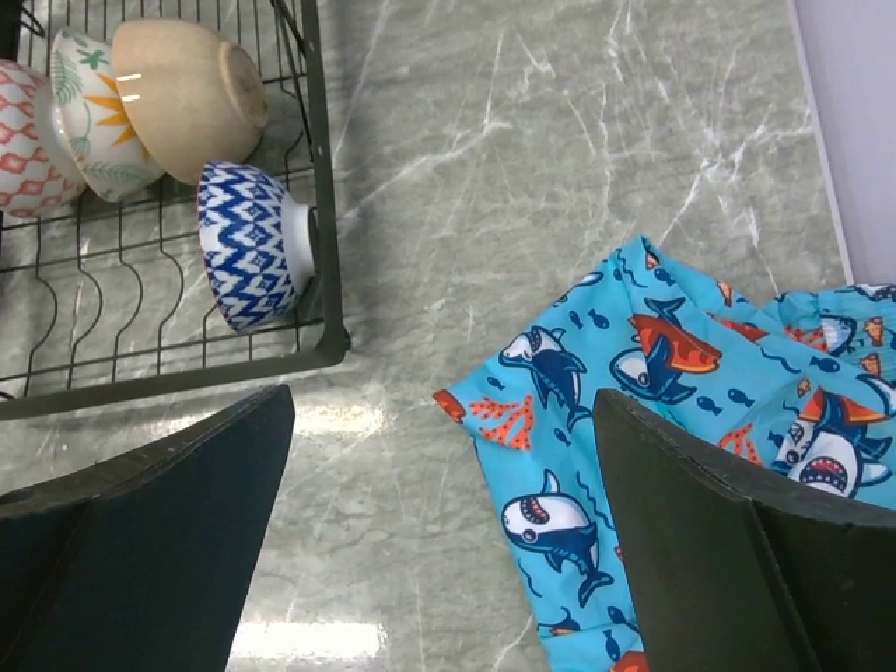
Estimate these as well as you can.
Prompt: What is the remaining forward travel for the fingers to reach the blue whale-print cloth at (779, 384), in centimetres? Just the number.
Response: 10.2

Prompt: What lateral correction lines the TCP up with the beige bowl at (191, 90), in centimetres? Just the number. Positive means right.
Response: -17.5

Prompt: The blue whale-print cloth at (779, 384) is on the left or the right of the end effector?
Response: right

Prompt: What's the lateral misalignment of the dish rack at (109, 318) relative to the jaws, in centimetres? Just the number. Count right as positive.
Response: -27.2

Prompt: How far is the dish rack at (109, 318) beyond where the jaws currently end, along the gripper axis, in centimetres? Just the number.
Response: 20.2

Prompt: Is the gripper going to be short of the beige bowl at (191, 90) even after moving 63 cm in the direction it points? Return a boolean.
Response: false

